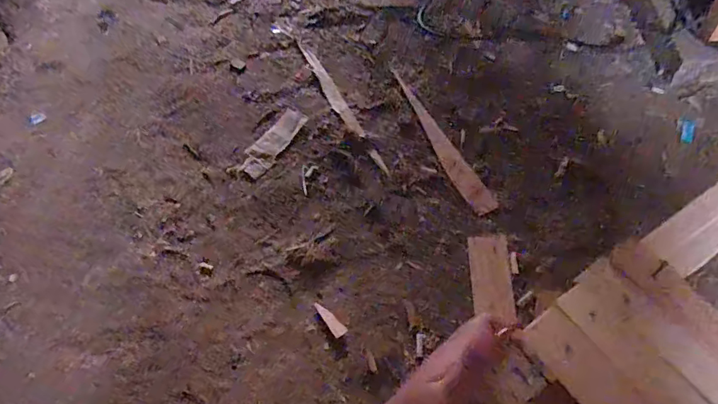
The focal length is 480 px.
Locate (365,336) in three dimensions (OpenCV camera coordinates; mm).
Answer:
(9, 178, 638)

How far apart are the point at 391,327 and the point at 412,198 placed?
202 millimetres

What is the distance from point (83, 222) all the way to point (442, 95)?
0.605 m

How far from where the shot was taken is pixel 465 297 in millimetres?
659

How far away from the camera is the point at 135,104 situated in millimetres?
806

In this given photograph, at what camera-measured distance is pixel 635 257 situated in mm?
365

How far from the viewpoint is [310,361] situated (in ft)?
2.011

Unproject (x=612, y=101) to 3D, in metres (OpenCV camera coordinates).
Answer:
(0.425, -0.169, 0.809)

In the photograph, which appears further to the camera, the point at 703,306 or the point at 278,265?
the point at 278,265

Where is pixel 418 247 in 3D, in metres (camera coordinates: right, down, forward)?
(0.087, 0.067, 0.703)

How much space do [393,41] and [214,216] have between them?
1.545 ft

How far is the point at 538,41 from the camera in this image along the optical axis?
884 millimetres

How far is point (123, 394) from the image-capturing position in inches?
22.33

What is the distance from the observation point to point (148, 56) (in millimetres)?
845

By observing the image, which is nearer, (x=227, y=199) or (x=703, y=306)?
(x=703, y=306)

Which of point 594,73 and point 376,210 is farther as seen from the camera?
point 594,73

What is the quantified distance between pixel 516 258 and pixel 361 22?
551mm

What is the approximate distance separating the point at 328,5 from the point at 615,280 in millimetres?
796

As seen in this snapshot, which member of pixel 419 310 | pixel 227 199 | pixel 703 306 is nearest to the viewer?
pixel 703 306

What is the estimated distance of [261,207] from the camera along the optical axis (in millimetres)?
728

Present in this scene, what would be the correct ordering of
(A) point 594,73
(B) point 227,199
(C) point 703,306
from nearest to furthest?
(C) point 703,306, (B) point 227,199, (A) point 594,73

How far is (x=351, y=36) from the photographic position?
3.048ft

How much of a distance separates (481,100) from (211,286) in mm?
536
